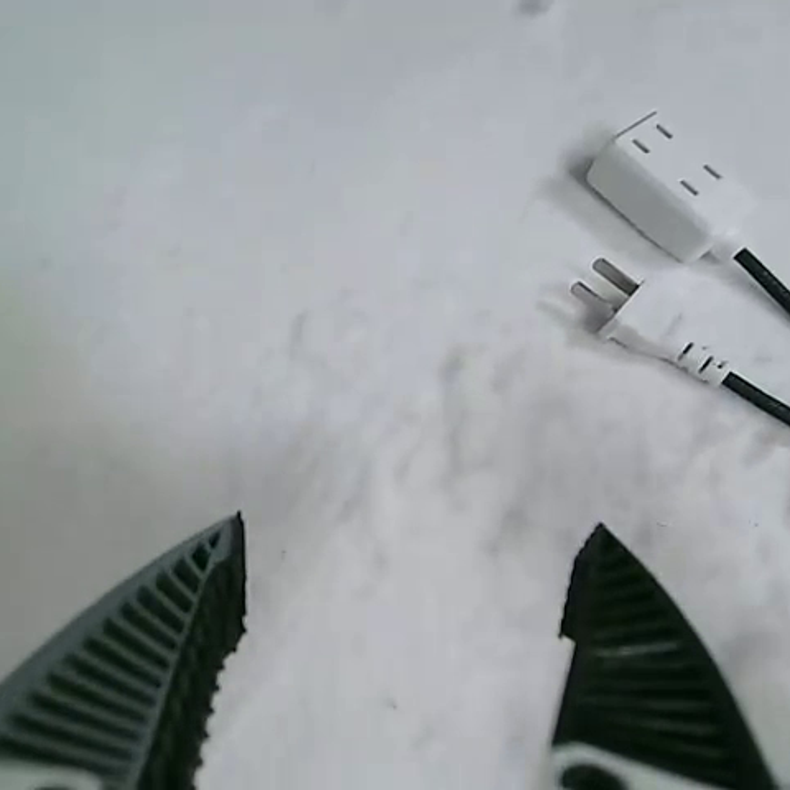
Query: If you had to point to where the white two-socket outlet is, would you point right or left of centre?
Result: right
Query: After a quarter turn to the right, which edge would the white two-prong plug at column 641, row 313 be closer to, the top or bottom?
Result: bottom
